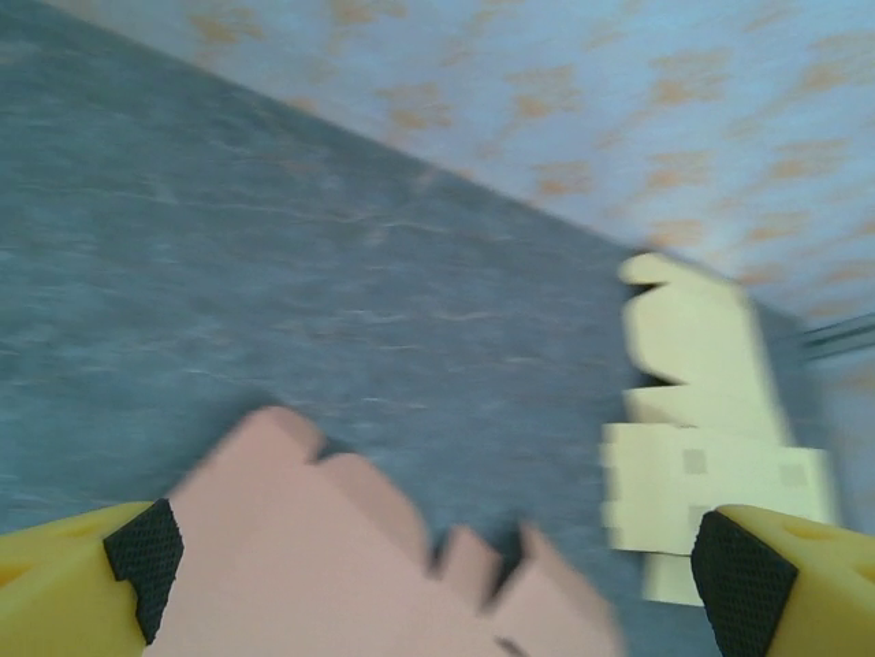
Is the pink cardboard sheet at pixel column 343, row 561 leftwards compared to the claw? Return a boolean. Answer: True
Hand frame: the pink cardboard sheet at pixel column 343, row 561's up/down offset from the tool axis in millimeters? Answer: 168 millimetres down
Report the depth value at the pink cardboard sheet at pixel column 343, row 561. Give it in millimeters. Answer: 291 millimetres
